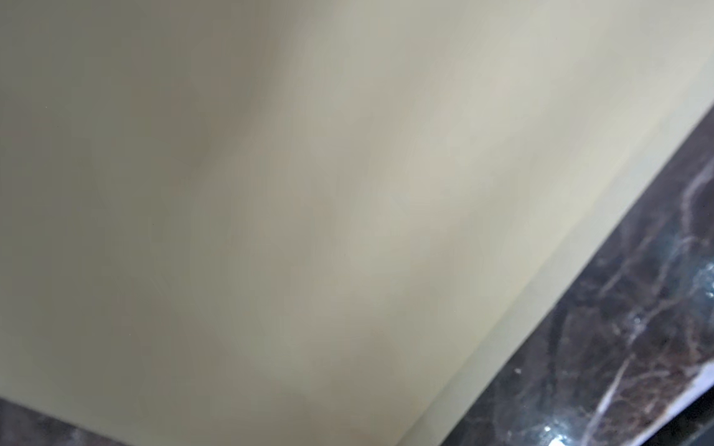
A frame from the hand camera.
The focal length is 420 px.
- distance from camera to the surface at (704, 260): 6.8 cm
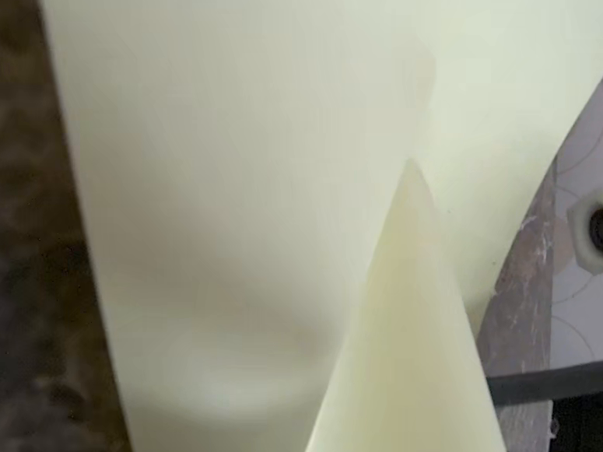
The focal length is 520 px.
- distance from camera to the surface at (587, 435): 17.7 cm
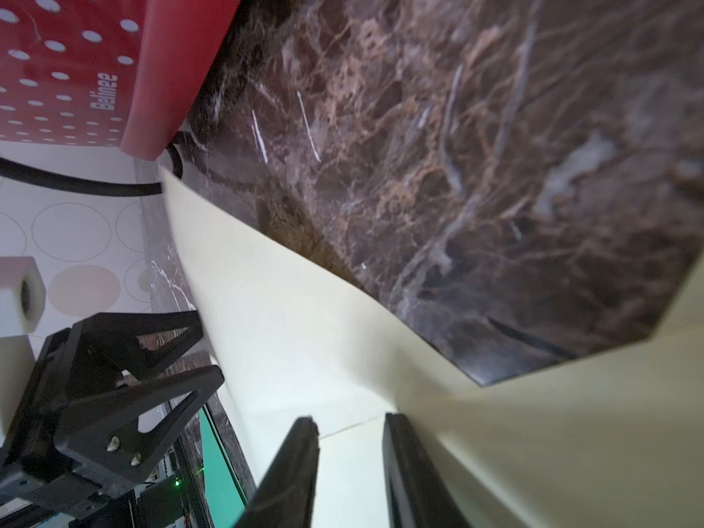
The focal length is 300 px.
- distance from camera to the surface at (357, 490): 11.7 cm
